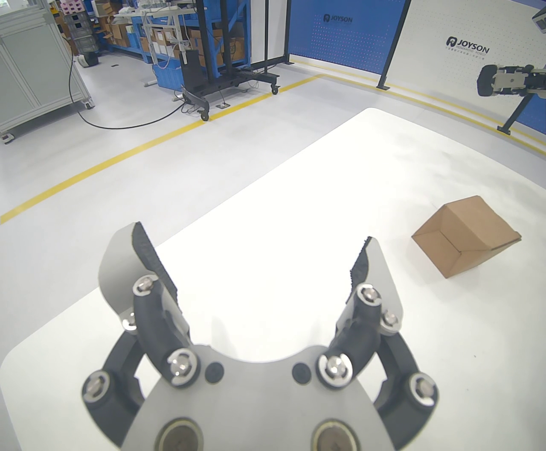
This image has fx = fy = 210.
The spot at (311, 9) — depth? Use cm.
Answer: Roughly 242.3 centimeters.
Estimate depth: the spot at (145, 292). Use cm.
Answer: It's about 8.1 centimeters away.
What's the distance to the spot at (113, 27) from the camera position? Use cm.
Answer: It's 340.8 centimeters away.
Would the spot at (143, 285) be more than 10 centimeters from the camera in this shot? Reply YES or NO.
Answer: NO
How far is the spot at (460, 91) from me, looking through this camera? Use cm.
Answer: Around 200.4 centimeters.
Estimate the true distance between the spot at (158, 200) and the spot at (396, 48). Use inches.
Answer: Approximately 118.9 inches.
